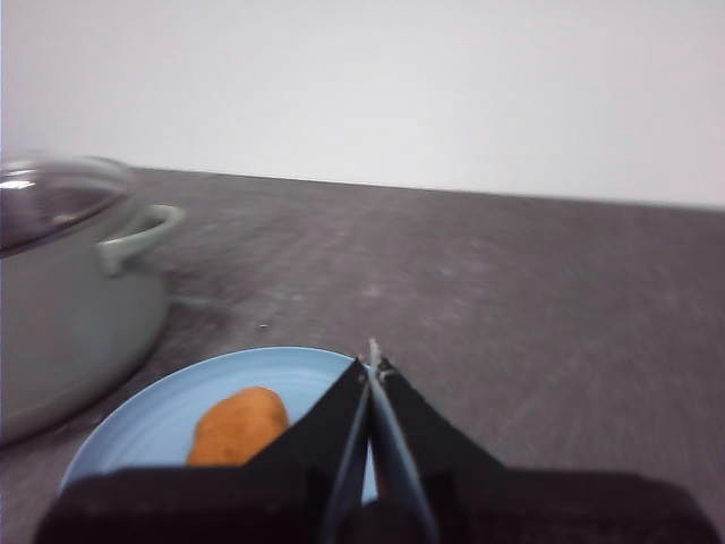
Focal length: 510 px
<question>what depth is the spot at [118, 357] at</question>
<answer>14.0 in</answer>
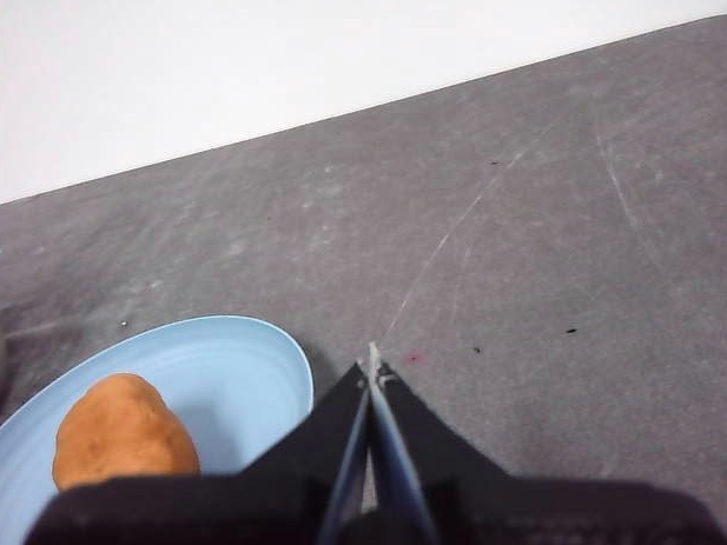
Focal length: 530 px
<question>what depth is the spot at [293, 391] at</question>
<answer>11.8 in</answer>
